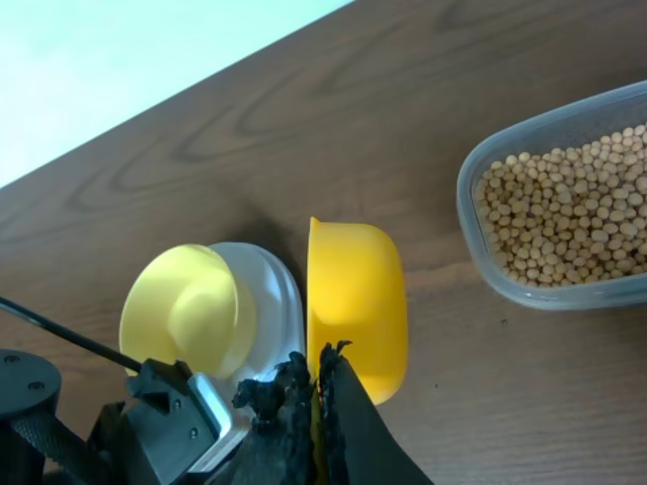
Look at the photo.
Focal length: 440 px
Is the beans at pixel [609, 196] nearer than 0.1 m to the camera or not? (yes/no) -> No.
Is the yellow scoop at pixel [356, 313] set back farther from the camera than the bowl at pixel [183, 313]? (yes/no) -> No.
Estimate the true distance between the bowl at pixel [183, 313] and the yellow scoop at pixel [356, 313]. (Unit: metres) Roughly is fine. Number only. -> 0.31
Report the depth value at the surface at [640, 263]. (Unit: metres) Roughly is fine. Number only. -> 0.25
Camera distance of the surface at [182, 253] in metres? Roughly is fine. Number only. -> 0.36
